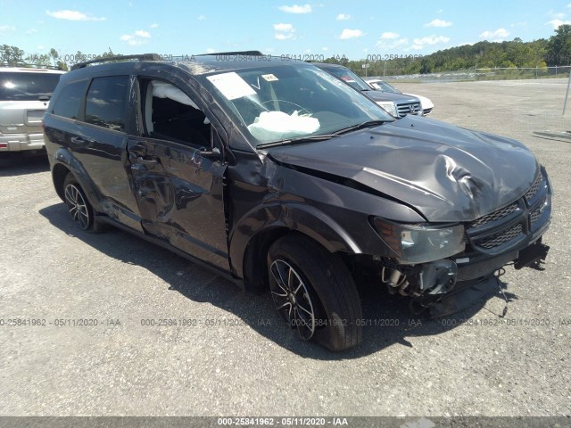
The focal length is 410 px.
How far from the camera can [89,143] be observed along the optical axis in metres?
4.26

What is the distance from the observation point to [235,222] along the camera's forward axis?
2910 millimetres

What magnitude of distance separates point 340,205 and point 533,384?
5.03ft

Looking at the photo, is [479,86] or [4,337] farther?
[479,86]

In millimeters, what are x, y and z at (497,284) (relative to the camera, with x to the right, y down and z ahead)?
(1479, 495, 2859)

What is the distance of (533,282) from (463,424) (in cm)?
176

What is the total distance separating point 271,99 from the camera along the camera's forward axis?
3178mm

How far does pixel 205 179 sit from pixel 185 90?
28.5 inches

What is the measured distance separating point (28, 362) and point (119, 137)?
2.00 m

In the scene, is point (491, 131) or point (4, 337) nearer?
point (4, 337)

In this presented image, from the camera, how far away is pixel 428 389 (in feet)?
7.87

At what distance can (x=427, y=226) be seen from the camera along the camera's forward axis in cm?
215

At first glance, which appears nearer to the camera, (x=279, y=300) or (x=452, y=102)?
(x=279, y=300)

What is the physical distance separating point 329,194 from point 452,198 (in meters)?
0.67

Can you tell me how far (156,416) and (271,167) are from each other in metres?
1.63

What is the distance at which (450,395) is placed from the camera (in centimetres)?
234

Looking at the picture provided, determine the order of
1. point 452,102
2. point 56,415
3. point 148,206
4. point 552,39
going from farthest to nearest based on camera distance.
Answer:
1. point 552,39
2. point 452,102
3. point 148,206
4. point 56,415

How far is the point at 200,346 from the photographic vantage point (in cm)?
291

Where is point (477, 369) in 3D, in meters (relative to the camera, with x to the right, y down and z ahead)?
(1.18, 0.96, 2.51)

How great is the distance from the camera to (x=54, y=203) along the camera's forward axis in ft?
20.8

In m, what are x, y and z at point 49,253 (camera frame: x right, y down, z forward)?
(-2.65, 0.45, 4.59)

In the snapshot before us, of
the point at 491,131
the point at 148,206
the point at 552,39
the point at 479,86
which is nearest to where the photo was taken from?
the point at 148,206

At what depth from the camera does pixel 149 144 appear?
346 centimetres
